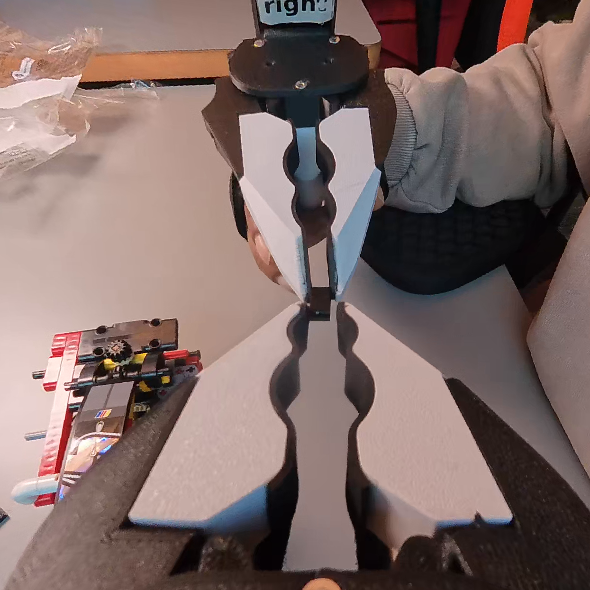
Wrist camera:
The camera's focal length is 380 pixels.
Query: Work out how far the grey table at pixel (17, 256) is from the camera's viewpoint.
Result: About 36.7 cm.
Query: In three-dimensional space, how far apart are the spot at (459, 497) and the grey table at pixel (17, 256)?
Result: About 41.5 cm.
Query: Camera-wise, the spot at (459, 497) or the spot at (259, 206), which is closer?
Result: The spot at (459, 497).
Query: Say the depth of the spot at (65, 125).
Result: About 47.2 cm.
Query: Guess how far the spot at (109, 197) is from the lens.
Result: About 41.8 cm.
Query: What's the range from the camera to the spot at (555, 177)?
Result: About 33.7 cm.
